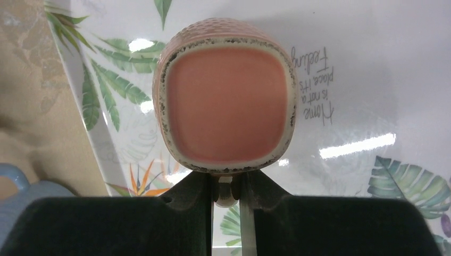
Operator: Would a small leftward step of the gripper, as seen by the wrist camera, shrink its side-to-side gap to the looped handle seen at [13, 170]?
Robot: Yes.
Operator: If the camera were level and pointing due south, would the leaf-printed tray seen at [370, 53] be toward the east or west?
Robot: West.
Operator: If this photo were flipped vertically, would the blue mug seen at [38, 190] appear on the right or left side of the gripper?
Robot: Left.
